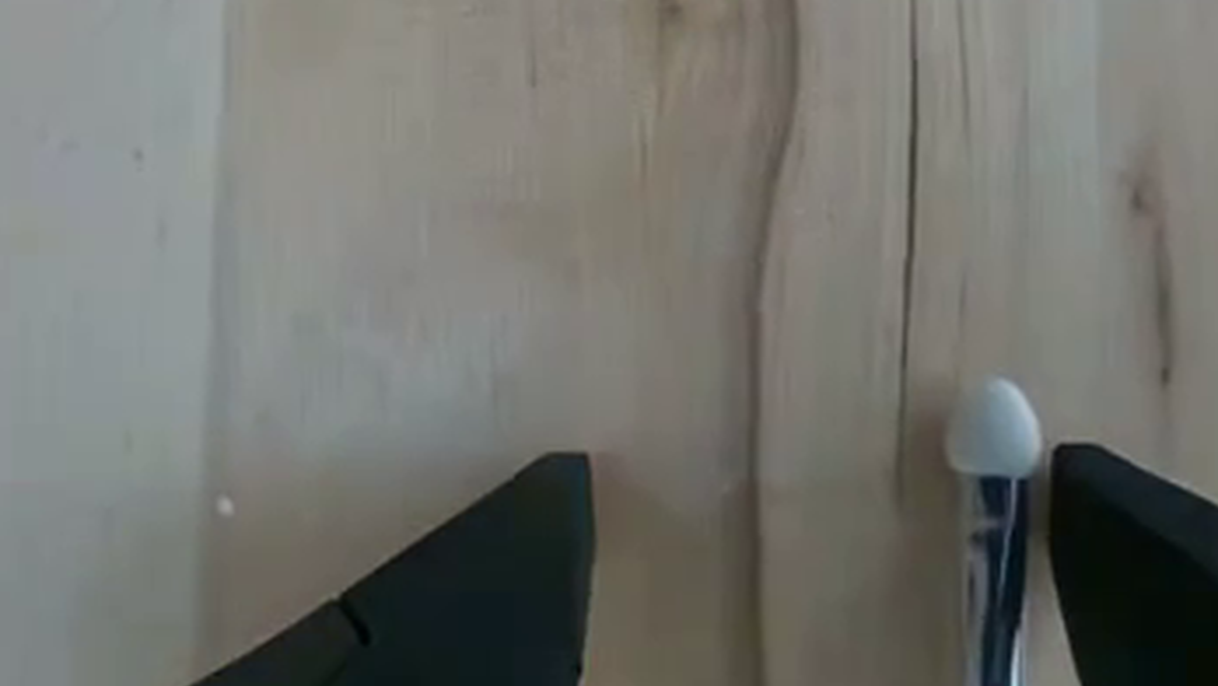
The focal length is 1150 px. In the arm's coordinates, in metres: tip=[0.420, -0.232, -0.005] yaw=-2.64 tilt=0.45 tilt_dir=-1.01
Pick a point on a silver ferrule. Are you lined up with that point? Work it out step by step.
Silver ferrule: at (992, 495)
Spot straight below the gripper: (840, 509)
Error right in the picture: about 0.014 m
Error up in the picture: about 0.001 m
Picture right, in the arm's axes = (cos(yaw), sin(yaw)) = (cos(-2.64), sin(-2.64)) = (-0.877, -0.481)
Picture up, in the arm's axes = (-sin(yaw), cos(yaw)) = (0.481, -0.877)
Move = error right * picture right + error up * picture up = 0.014 * (-0.877, -0.481) + 0.001 * (0.481, -0.877) = (-0.012, -0.008) m
Goal = tip + move = (0.420, -0.232) + (-0.012, -0.008) = (0.408, -0.240) m
Length of the move = sqrt((-0.012)^2 + (-0.008)^2) = 0.014 m
Lined up (within 0.02 m)? 0.014 < 0.02, so yes
